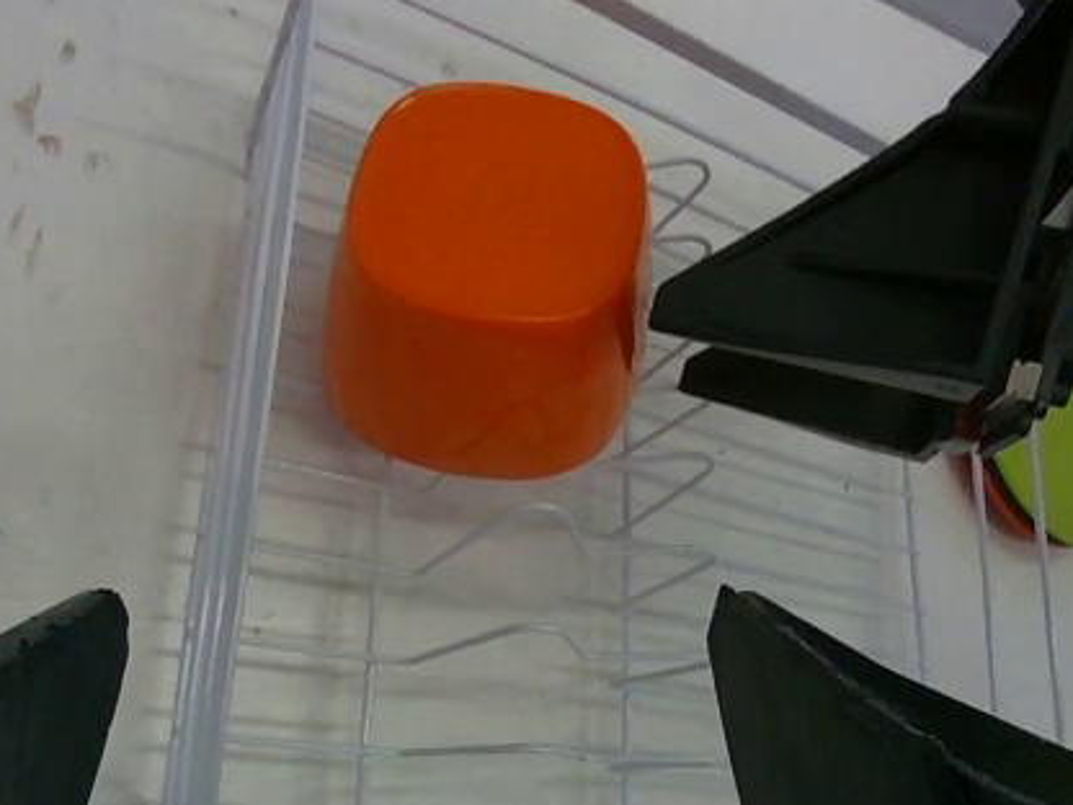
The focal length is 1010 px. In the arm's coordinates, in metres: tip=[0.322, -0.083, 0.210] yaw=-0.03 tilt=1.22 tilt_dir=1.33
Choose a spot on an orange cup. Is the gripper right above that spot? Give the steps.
Orange cup: pixel (488, 272)
Going straight down, the gripper lands at: (115, 752)
Error right in the image ≈ 0.058 m
Error up in the image ≈ 0.122 m
Image right, in the arm's axes = (cos(yaw), sin(yaw)) = (cos(-0.03), sin(-0.03)) = (1.000, -0.030)
Image up, in the arm's axes = (-sin(yaw), cos(yaw)) = (0.030, 1.000)
Move = error right · image right + error up · image up = 0.058 · (1.000, -0.030) + 0.122 · (0.030, 1.000) = (0.062, 0.120) m
New position = tip + move = (0.322, -0.083) + (0.062, 0.120) = (0.384, 0.037) m
Length of the move = √(0.062² + 0.120²) = 0.135 m
Lined up (within 0.02 m)? 0.135 ≥ 0.02, so no
